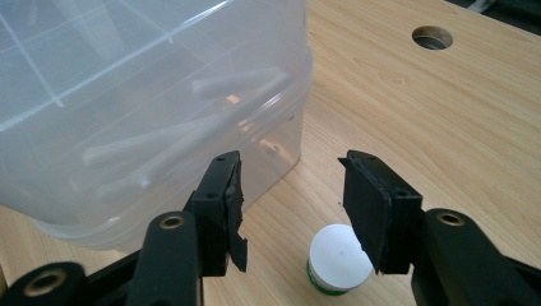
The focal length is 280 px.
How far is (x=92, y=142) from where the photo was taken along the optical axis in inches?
4.45

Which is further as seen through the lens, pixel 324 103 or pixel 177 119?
pixel 324 103

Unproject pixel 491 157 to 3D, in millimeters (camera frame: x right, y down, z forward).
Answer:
(211, 3, 261)

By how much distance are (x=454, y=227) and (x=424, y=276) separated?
14 mm

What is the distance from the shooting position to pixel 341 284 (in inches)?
6.46

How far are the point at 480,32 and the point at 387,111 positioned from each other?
0.19m

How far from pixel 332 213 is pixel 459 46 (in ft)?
0.92

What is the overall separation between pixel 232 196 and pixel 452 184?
0.24 metres

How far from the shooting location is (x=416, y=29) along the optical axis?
36.8 centimetres

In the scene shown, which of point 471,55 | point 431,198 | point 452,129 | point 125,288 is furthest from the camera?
point 471,55

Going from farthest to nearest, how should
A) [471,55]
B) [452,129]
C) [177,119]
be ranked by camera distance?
[471,55]
[452,129]
[177,119]

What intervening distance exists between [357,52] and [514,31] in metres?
0.20

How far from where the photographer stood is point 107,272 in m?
0.06

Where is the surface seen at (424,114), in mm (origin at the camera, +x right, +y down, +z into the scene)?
(165, -43, 293)

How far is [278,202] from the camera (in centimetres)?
25.3

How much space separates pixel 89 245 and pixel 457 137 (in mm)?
318

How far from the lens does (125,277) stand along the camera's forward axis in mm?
64

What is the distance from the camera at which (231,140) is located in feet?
0.55

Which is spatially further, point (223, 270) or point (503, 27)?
point (503, 27)

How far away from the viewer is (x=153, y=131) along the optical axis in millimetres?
130

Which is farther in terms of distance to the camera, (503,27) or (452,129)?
(503,27)

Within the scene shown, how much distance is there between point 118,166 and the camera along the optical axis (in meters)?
0.13

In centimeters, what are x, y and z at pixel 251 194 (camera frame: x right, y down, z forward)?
(-1.5, 3.6, 24.4)
